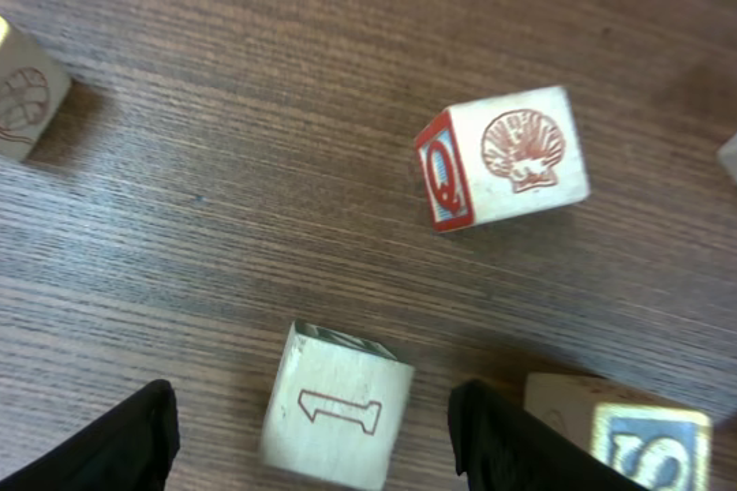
The distance from the fingertips to the small wooden cube seen at (343, 382) is 0.01 m.
